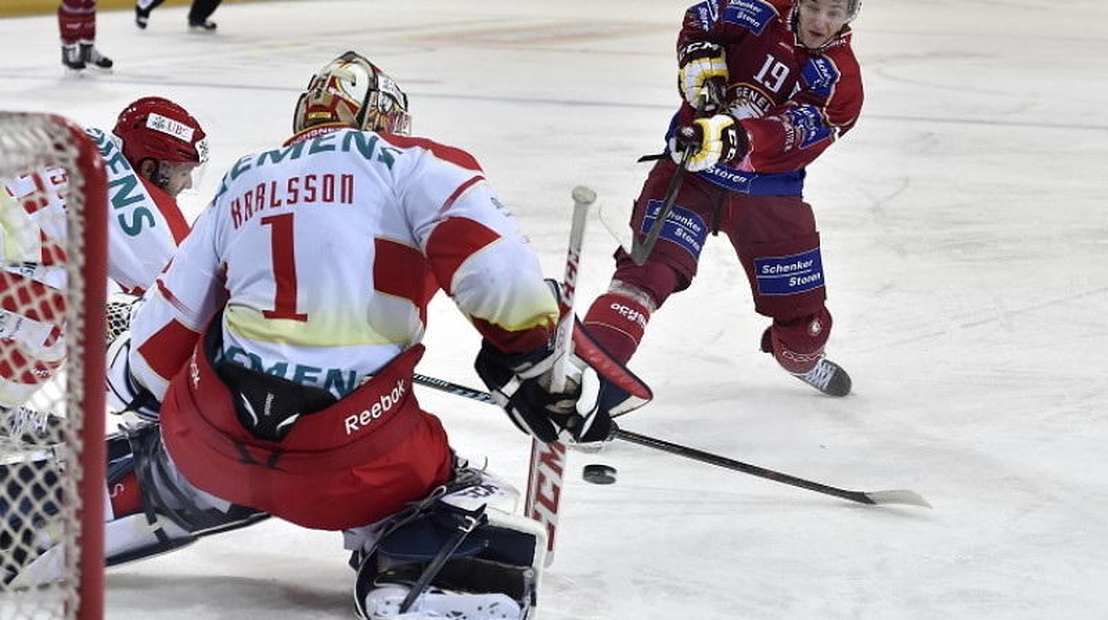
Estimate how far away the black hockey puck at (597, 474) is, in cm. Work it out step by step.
Endpoints: (581, 473), (617, 476)
Actual size ≈ 6.7 cm
Size in pixels = √((617 - 581)² + (476 - 473)²) = 36 px
Focal length ≈ 3120 px
Distance from the camera = focal length · actual size / size in pixels = 3120 · 6.7 / 36 = 580.7 cm
